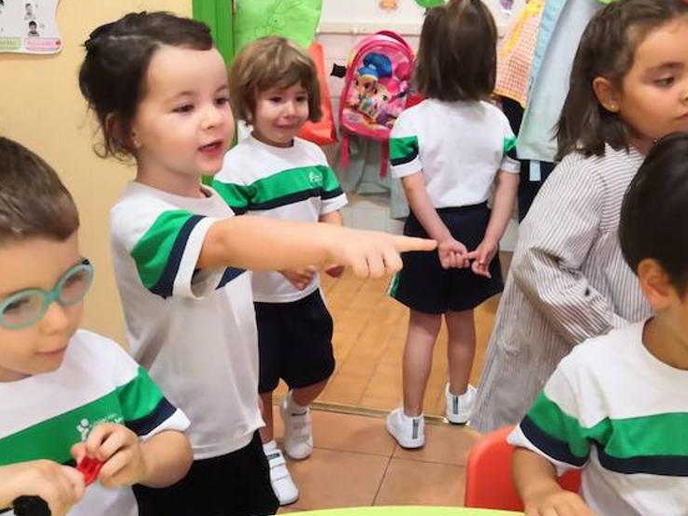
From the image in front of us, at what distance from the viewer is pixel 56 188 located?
38.2 inches

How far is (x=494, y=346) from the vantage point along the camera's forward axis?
65.6 inches

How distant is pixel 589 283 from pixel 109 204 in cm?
166

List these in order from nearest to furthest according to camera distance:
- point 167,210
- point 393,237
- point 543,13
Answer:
point 393,237 < point 167,210 < point 543,13

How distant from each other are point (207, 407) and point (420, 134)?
3.79 feet

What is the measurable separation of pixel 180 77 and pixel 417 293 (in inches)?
50.4

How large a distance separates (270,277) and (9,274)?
1170mm

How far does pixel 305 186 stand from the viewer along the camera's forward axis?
2.09 metres

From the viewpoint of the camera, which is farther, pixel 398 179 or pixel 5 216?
pixel 398 179

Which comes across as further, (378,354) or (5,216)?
(378,354)

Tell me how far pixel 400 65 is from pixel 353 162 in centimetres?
60

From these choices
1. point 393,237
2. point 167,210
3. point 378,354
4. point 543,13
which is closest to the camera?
point 393,237

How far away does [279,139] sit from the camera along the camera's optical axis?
208 centimetres

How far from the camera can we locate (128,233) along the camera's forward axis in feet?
3.96

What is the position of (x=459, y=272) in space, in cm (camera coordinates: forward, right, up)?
(241, 34, -4)

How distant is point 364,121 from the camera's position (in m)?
3.82

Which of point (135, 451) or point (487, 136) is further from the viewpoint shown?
point (487, 136)

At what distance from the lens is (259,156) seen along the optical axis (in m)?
2.06

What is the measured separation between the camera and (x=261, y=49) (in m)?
2.05

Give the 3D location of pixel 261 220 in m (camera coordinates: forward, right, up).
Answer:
(1.05, -0.10, 0.05)

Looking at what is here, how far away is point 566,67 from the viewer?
217 cm

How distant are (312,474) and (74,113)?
1.30 meters

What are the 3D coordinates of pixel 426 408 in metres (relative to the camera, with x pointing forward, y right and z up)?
(2.74, 0.27, -0.49)
